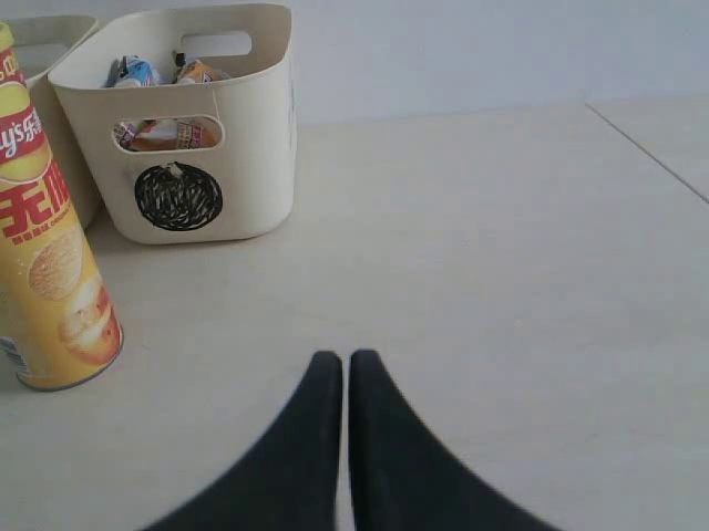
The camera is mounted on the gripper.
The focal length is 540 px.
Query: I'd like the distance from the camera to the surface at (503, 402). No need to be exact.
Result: That's 32 cm.
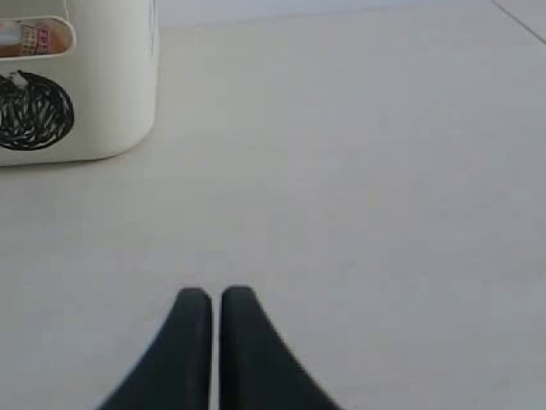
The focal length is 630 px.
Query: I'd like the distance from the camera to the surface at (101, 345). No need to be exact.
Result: That's 33 cm.
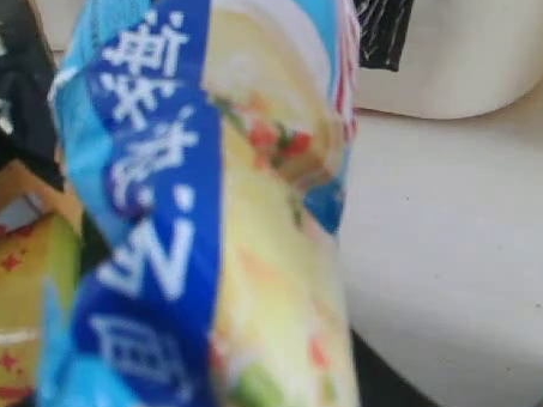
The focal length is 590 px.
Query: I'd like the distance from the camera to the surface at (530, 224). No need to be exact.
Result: That's 22 cm.
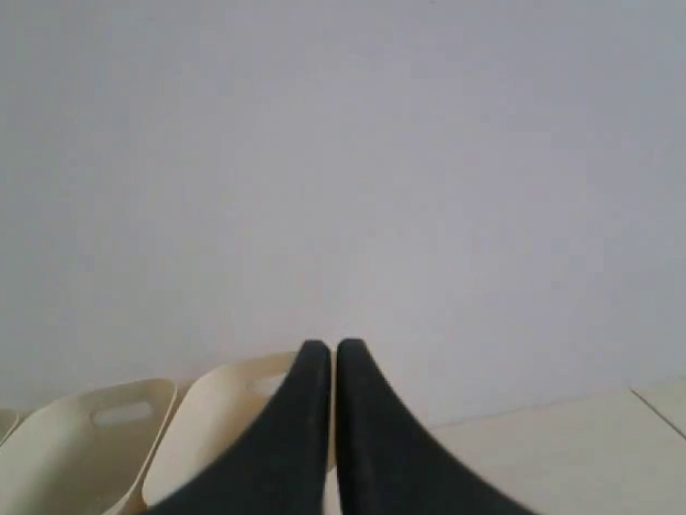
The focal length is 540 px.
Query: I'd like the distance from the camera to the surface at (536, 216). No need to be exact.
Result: That's 63 cm.
